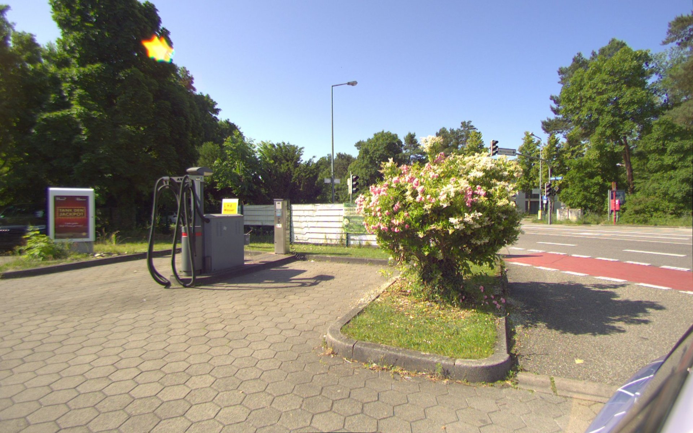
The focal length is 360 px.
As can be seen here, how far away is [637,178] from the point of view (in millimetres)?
35599

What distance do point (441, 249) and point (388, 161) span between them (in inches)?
65.0

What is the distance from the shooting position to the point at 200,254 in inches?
269

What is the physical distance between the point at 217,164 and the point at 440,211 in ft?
54.1

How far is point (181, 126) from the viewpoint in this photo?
593 inches

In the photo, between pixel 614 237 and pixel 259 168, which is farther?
pixel 259 168

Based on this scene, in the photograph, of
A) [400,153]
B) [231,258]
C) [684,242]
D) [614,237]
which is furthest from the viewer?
[400,153]

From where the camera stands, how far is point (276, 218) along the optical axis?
9574 mm

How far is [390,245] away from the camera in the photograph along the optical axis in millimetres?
5497

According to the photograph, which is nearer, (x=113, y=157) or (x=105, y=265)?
(x=105, y=265)

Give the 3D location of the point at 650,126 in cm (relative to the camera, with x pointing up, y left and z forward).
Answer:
(737, -2761, 3205)

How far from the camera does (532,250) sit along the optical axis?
36.5 ft

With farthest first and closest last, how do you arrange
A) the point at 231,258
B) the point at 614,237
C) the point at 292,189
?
the point at 292,189, the point at 614,237, the point at 231,258

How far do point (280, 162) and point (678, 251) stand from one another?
52.4 feet

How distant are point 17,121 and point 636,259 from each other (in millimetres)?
20892

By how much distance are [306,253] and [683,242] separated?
40.3ft

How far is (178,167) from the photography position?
589 inches

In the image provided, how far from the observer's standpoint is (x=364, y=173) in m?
68.0

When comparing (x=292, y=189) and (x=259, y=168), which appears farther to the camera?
(x=292, y=189)

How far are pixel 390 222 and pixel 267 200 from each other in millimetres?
14800

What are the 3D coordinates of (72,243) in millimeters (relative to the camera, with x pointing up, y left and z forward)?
(-804, 7161, 9534)

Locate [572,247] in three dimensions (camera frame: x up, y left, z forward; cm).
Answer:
(-108, -735, 1144)

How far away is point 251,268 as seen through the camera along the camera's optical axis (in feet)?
25.3
